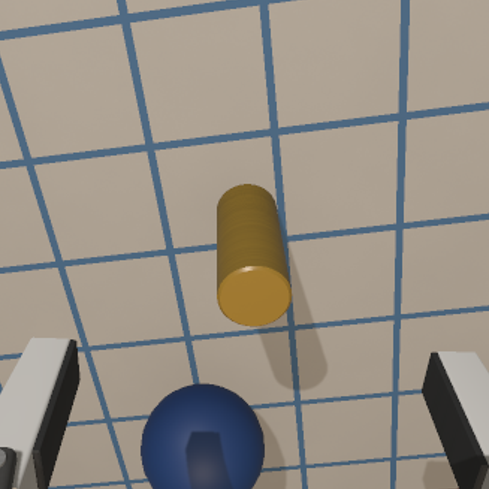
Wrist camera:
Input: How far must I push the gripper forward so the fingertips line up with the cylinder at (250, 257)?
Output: 62 mm.
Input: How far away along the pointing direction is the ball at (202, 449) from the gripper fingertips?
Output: 72 mm.
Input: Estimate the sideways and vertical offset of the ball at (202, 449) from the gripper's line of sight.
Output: 15 mm to the left; 107 mm down.
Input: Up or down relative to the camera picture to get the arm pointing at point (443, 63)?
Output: Up.
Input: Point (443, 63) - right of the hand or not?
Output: Yes.
